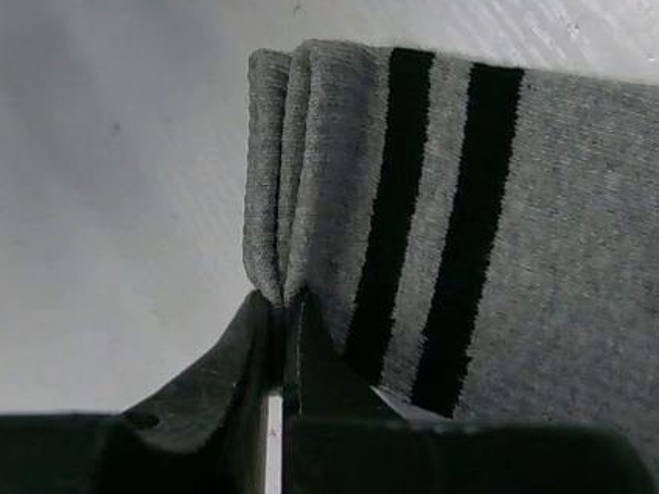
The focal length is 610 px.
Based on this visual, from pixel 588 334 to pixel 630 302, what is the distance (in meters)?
0.011

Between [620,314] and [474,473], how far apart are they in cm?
10.5

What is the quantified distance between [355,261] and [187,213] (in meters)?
0.063

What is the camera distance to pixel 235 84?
0.165 m

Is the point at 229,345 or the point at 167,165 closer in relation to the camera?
the point at 229,345

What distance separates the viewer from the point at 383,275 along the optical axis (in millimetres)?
145

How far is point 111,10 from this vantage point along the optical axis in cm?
18.4

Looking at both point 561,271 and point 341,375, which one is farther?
point 561,271

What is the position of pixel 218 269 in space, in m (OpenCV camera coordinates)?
(-0.033, 0.007, 0.182)

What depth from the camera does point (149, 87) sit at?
18.2cm

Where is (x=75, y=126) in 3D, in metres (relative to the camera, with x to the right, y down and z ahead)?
(-0.086, -0.041, 0.203)

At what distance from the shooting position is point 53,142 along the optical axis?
0.211m

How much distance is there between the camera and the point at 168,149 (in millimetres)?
183

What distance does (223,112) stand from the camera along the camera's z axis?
0.170 m

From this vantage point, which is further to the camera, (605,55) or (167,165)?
(167,165)

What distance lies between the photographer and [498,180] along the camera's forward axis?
5.18 inches

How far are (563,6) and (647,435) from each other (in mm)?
87

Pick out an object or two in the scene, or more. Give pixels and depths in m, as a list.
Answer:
- soft grey fabric sock (543, 219): 0.129 m
